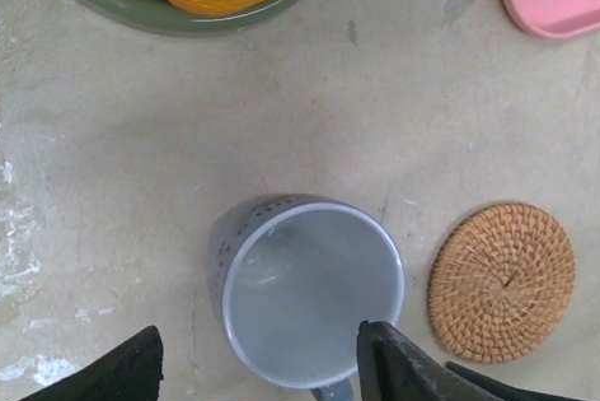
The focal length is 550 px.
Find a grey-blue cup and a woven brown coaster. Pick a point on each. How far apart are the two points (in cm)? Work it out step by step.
Grey-blue cup: pixel (305, 269), depth: about 25.1 cm
Woven brown coaster: pixel (500, 288), depth: about 32.1 cm
Offset in the image plane: about 11.7 cm
Depth offset = 32.1 - 25.1 = 7.0 cm
Straight-line distance = sqrt(offset in the image plane^2 + depth offset^2) = sqrt(11.7^2 + 7.0^2) = 13.6 cm
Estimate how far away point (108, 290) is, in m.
0.256
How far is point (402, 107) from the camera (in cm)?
28.4
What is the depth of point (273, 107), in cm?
26.3
